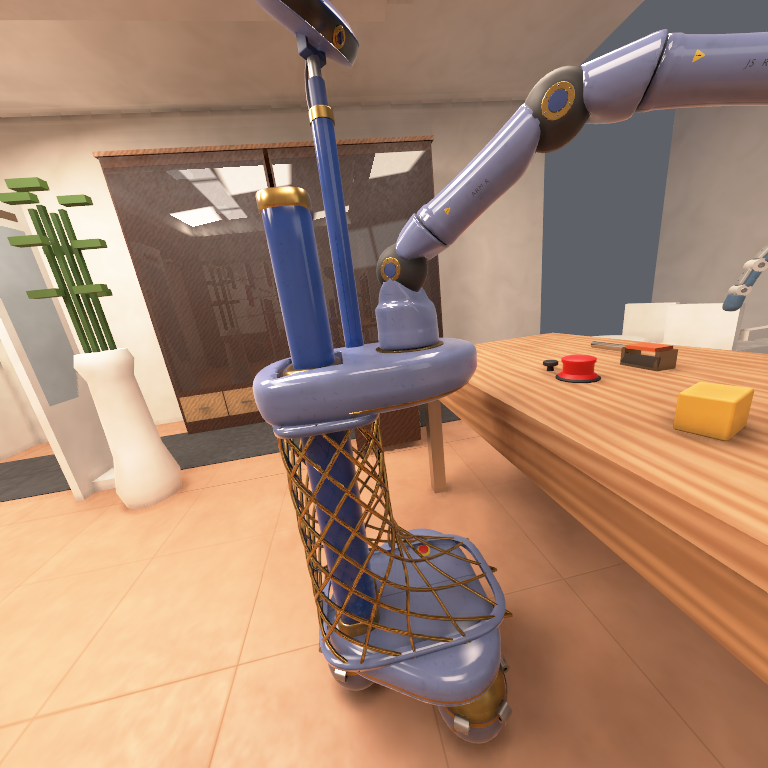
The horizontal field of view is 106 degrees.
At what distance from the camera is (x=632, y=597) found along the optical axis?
1008 millimetres

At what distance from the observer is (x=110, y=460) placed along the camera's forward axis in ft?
7.62

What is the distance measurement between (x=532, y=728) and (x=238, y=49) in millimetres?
4174

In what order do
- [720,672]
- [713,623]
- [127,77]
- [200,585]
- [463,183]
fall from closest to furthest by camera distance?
1. [713,623]
2. [463,183]
3. [720,672]
4. [200,585]
5. [127,77]

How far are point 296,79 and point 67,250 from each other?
2488 mm

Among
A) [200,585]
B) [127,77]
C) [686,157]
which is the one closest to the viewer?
[200,585]

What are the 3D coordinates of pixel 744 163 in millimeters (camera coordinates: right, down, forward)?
(4174, -2553, 3313)

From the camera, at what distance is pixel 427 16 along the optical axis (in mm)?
2204

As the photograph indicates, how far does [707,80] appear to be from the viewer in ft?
1.17

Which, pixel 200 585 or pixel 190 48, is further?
pixel 190 48

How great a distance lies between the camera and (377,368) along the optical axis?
0.54m

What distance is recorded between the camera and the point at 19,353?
179.0cm

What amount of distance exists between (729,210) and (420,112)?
393.1cm

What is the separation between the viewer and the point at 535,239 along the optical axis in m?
3.74

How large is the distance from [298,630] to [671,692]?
111.5 cm

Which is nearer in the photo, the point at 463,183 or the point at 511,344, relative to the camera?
the point at 463,183

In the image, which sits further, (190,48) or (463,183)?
(190,48)

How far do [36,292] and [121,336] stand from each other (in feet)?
6.59

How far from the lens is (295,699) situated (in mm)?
848

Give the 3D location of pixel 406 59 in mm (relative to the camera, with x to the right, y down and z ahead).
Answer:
(202, -2915, 2571)

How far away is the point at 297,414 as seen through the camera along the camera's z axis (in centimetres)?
55.0

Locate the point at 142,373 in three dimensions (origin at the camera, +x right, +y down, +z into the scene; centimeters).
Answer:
(-285.3, -12.4, 338.0)

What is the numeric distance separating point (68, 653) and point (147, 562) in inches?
15.28
